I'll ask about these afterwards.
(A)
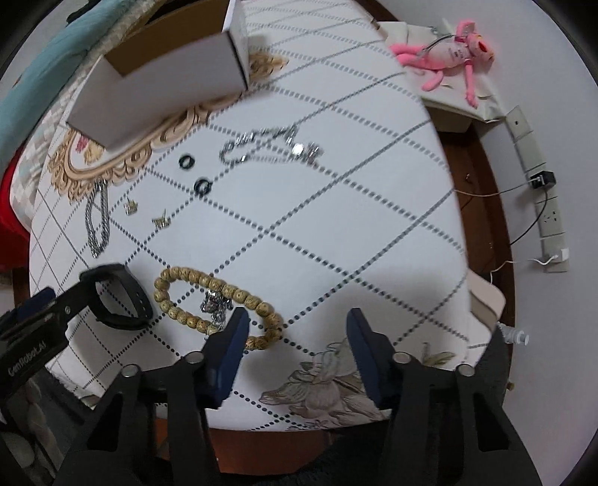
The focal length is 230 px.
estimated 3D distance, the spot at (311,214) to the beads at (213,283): 0.077 m
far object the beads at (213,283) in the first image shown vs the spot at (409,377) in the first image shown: the beads at (213,283) in the first image shown
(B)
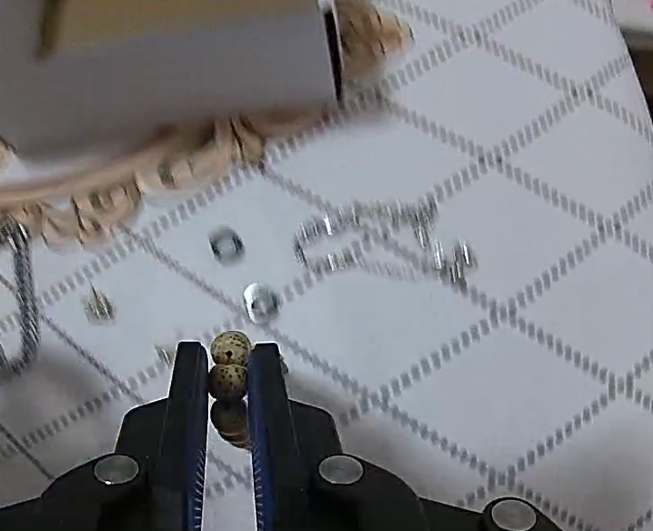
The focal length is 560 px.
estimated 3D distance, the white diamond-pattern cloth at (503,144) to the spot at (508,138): 0.004 m
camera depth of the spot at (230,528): 0.209 m
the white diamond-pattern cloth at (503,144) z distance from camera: 0.240 m
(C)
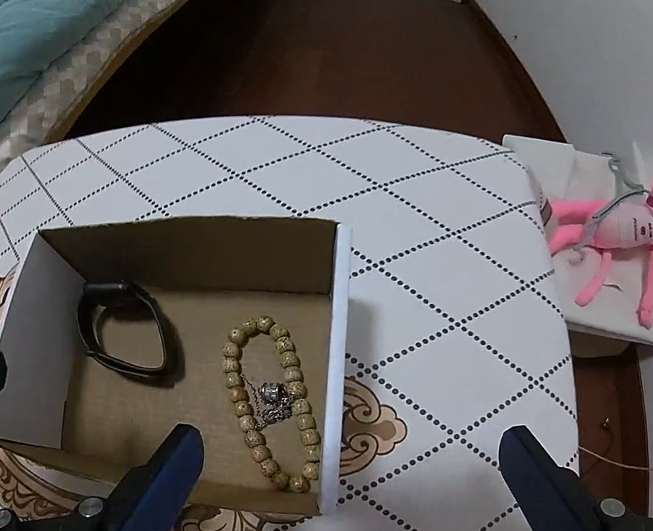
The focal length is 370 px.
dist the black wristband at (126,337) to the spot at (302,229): 0.131 m
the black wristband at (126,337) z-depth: 0.201 m
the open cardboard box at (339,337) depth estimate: 0.133 m
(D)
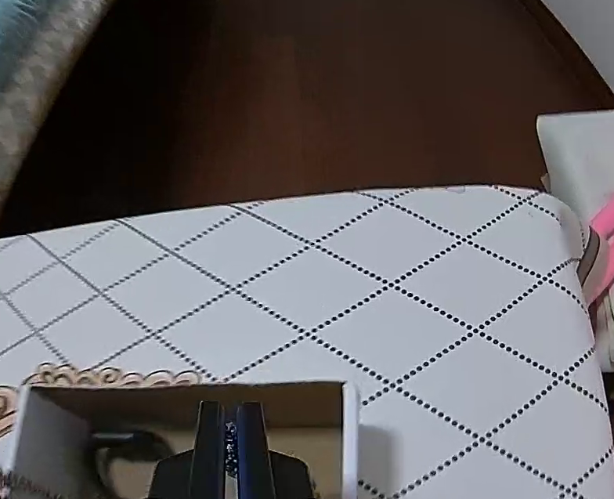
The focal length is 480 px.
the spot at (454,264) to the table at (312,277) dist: 0.096 m
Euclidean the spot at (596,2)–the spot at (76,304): 1.160 m
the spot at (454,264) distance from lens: 0.310 m
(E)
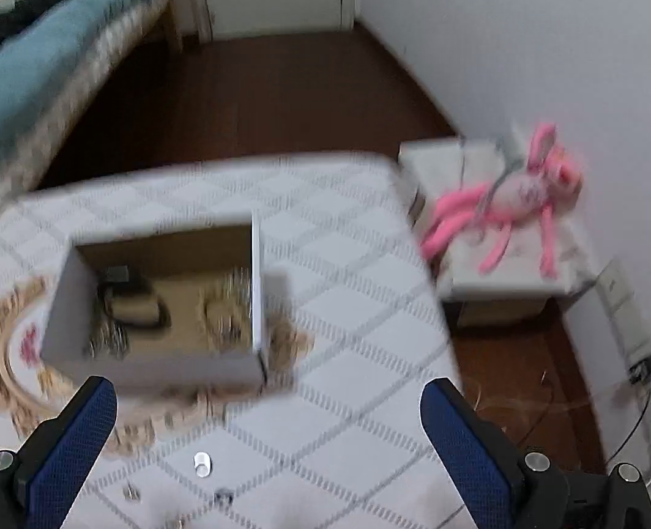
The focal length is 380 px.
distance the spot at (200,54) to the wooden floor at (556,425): 2.183 m
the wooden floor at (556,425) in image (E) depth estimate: 0.668 m
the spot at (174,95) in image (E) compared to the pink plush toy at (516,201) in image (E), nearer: the pink plush toy at (516,201) in image (E)
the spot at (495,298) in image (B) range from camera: 0.224 m
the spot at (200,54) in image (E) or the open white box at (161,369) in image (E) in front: the open white box at (161,369) in image (E)
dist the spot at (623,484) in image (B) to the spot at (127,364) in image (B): 0.219 m
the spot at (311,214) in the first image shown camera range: 0.143 m
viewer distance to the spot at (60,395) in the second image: 0.227 m
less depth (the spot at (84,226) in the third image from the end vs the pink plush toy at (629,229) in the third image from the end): the spot at (84,226) in the third image from the end
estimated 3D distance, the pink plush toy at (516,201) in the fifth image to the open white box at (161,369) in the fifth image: 0.724 m
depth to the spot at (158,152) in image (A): 0.160 m
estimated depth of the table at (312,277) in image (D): 0.320 m
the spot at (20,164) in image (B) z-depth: 0.259 m
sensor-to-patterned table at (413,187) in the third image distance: 0.262 m
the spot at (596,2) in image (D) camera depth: 0.846 m
